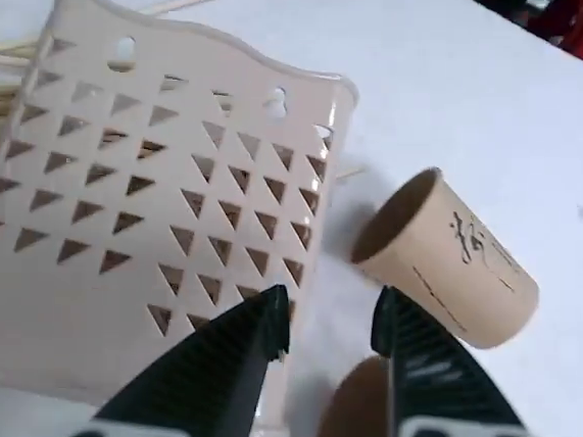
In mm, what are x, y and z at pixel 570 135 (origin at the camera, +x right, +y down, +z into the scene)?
(230, -69, 374)

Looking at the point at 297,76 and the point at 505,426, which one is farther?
the point at 297,76

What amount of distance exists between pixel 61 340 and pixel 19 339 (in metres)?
0.014

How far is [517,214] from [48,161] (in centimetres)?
29.7

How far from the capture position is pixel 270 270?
0.200 meters

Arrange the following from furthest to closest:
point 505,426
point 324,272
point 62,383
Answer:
point 324,272 → point 62,383 → point 505,426

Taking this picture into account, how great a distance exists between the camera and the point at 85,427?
7.7 cm

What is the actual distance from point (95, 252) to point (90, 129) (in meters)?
0.052

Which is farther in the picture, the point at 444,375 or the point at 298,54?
the point at 298,54

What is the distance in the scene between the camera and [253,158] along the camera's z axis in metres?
0.210

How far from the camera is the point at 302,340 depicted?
0.258 metres

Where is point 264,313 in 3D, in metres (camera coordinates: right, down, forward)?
(-0.007, 0.025, 0.120)

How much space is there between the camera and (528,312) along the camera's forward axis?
239 millimetres

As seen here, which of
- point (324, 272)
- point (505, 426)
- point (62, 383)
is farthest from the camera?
point (324, 272)

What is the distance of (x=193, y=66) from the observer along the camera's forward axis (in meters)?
0.210

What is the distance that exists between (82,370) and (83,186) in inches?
2.82

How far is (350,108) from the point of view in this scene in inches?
9.01

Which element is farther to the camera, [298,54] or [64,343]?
[298,54]

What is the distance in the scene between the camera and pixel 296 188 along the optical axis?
8.30 inches

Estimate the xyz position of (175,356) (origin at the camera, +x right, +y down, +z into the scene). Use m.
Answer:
(-0.025, 0.030, 0.100)

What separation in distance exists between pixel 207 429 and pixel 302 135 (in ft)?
0.515

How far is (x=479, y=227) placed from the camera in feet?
0.793

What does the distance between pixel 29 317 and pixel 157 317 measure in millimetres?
46
